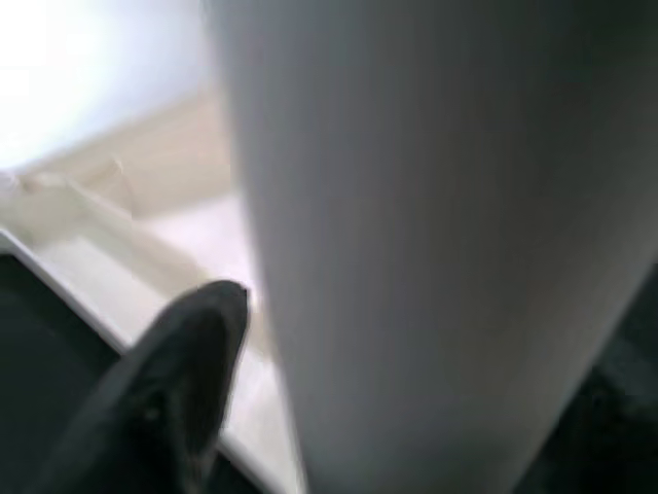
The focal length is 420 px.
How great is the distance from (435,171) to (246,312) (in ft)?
0.193

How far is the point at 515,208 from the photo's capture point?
40 mm

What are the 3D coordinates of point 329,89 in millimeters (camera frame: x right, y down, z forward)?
(0, -16, 43)

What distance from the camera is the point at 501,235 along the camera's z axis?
42 mm

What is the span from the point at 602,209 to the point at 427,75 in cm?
2.3

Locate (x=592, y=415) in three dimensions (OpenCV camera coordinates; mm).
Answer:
(41, 26, 65)

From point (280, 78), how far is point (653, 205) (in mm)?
50

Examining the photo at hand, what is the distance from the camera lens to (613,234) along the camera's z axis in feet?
0.154

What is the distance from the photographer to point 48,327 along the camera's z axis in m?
0.240

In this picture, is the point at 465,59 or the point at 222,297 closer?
the point at 465,59

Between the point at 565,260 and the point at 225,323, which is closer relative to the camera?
the point at 565,260

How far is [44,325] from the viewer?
0.788ft

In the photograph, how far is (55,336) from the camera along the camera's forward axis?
9.24 inches

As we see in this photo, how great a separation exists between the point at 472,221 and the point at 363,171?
0.013m

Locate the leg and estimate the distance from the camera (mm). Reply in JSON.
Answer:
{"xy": [432, 237], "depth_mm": 48}

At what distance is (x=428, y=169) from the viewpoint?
0.141ft

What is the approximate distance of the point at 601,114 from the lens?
36 millimetres

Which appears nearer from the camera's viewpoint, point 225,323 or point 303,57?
point 303,57
